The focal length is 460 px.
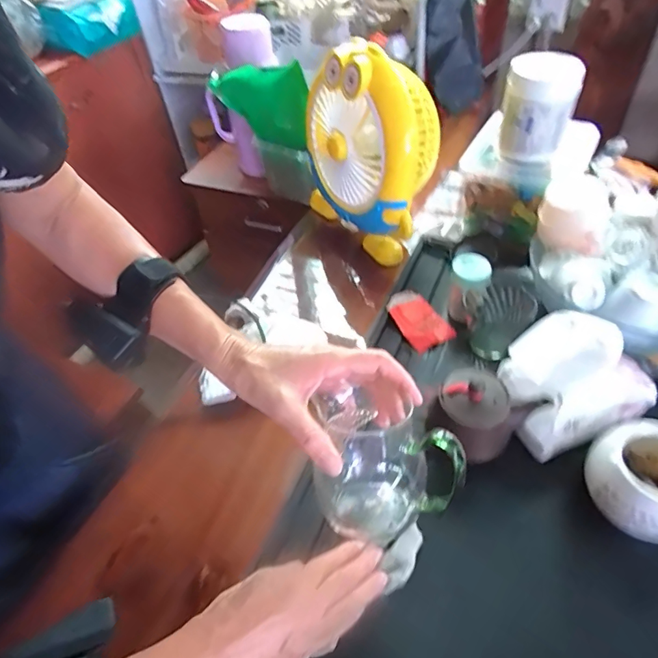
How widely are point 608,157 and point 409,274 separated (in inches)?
13.06

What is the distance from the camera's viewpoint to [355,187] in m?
0.669

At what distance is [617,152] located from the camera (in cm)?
66.7

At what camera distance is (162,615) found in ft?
1.565

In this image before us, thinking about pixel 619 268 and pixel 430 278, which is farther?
pixel 430 278

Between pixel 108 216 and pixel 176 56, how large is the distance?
1.080m

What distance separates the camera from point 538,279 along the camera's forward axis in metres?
0.538

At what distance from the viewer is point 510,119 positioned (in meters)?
0.621

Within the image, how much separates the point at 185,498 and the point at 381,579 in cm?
26.5

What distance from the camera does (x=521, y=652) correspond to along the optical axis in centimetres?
46.5

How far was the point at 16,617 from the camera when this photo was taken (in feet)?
1.414

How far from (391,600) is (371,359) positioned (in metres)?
0.349

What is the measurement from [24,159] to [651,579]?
1.917 feet

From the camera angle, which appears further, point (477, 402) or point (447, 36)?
point (447, 36)

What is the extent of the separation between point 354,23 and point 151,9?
0.534 m

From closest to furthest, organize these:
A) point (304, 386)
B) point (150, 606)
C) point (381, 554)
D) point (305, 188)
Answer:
point (304, 386)
point (381, 554)
point (150, 606)
point (305, 188)

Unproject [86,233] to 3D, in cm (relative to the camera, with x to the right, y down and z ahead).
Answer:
(-19.8, -7.8, 37.7)

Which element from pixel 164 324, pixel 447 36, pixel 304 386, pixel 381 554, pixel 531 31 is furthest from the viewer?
pixel 531 31

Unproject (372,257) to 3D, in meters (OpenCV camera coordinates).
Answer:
(0.068, -0.110, 0.710)

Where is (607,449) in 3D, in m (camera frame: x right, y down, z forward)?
(0.254, 0.110, 0.420)

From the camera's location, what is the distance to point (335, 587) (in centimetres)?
39.7

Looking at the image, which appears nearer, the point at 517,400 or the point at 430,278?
the point at 517,400

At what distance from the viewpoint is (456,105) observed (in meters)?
1.073
